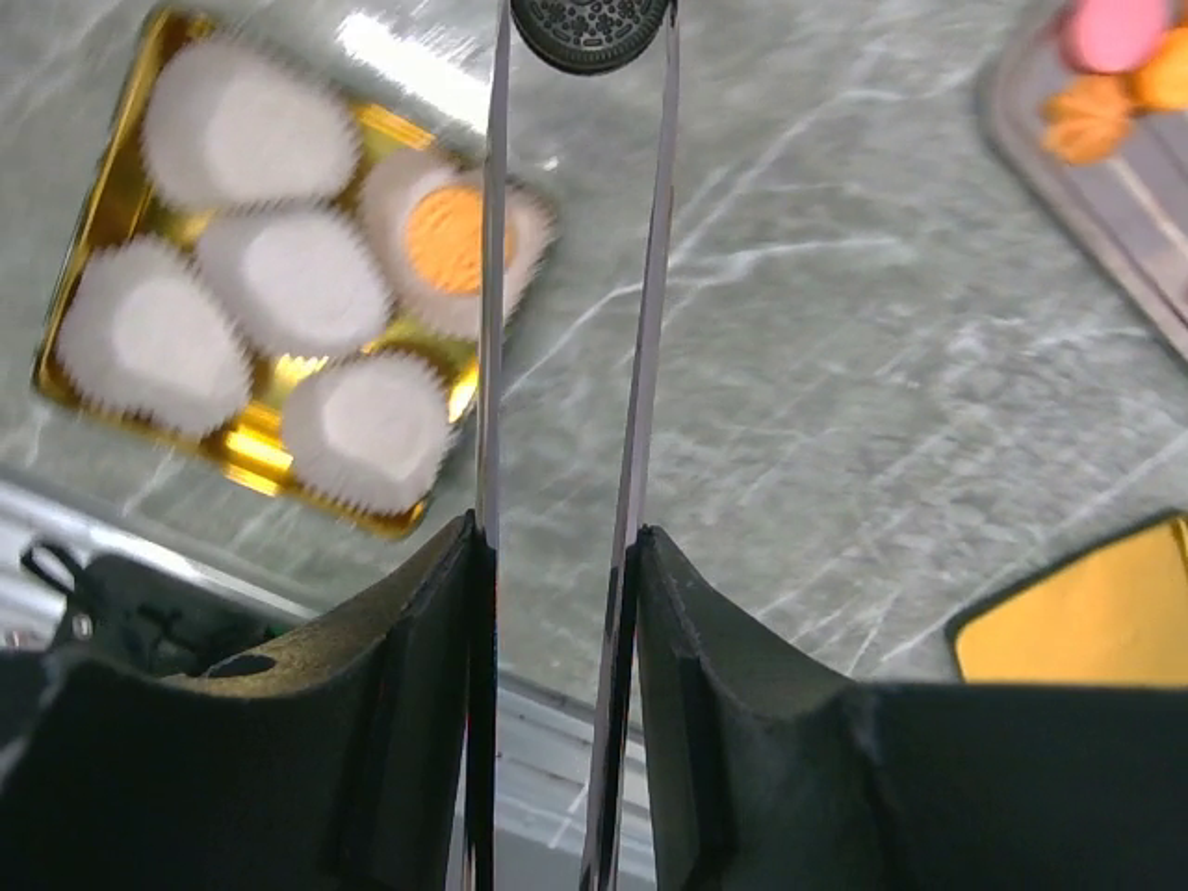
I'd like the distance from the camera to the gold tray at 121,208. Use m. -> 0.296 m
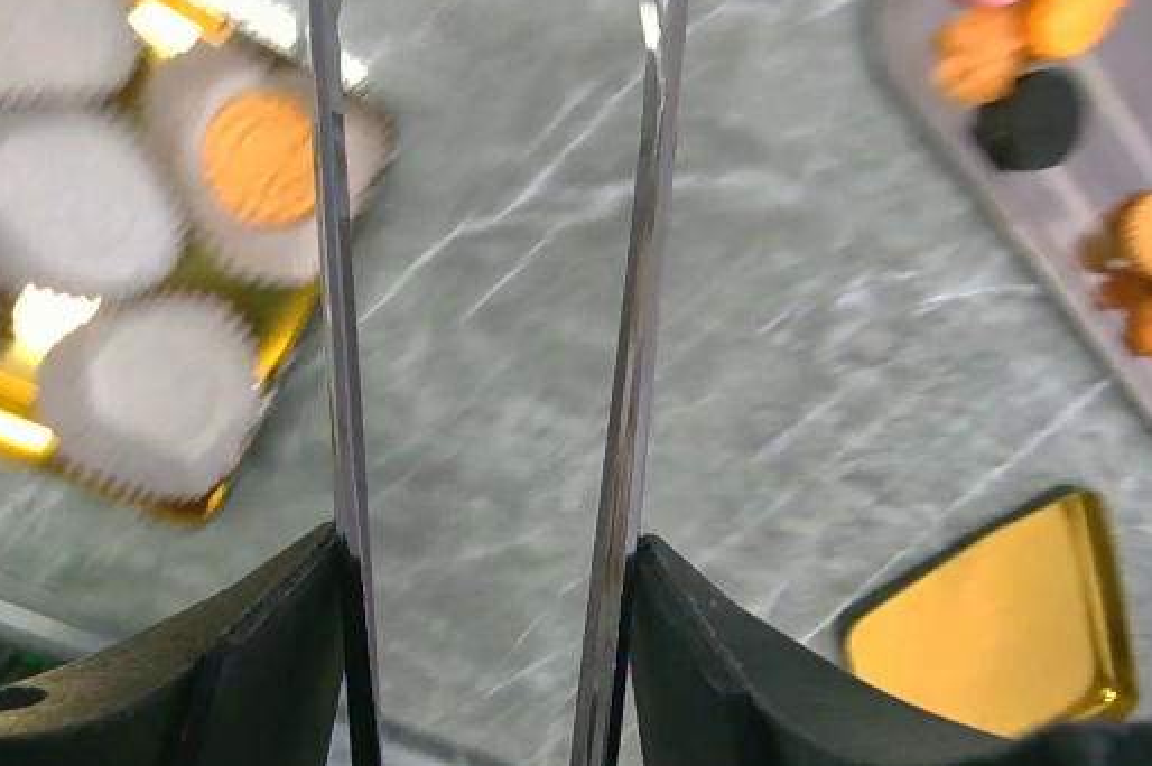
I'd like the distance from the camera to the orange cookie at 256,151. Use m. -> 0.323 m
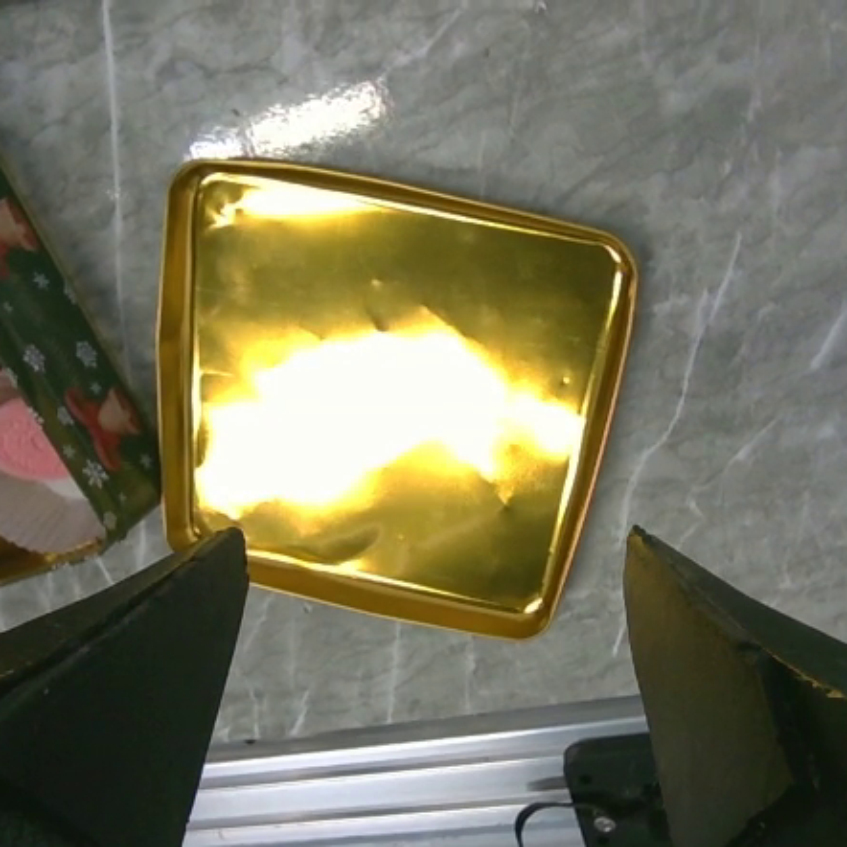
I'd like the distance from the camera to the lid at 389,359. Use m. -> 0.299 m
